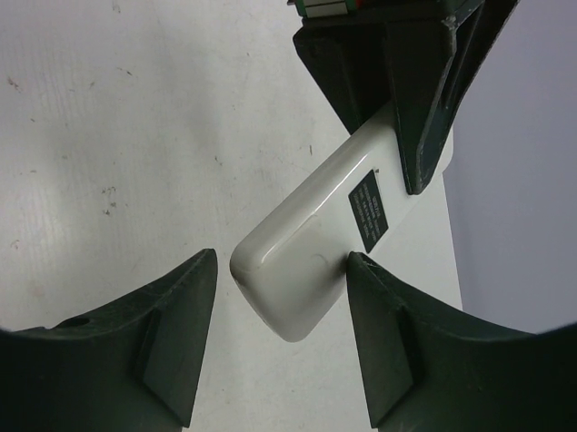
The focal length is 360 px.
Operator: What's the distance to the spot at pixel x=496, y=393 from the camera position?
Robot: 5.1 centimetres
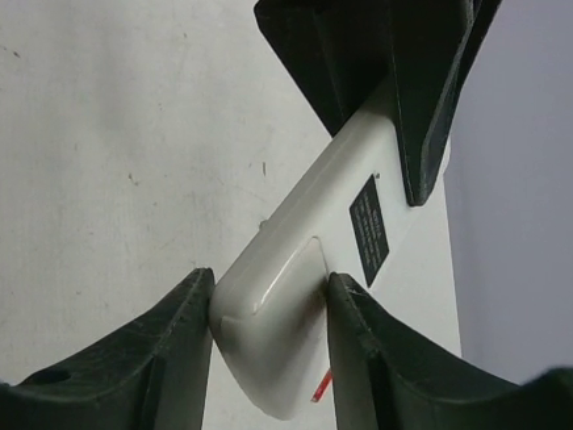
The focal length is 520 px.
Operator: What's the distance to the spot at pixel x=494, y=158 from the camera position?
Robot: 70.7 centimetres
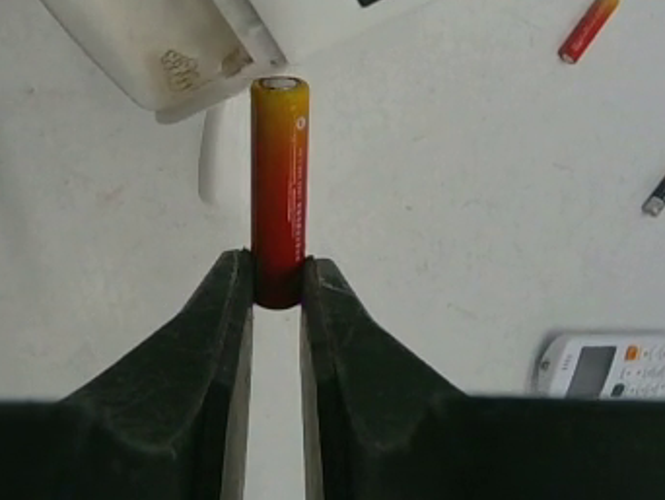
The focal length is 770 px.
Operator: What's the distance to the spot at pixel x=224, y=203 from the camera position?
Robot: 32.5 centimetres
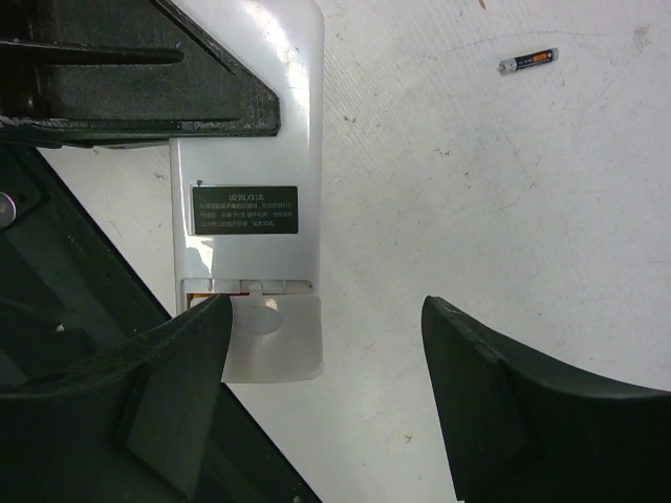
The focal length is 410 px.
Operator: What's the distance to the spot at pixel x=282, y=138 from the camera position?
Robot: 13.1 centimetres
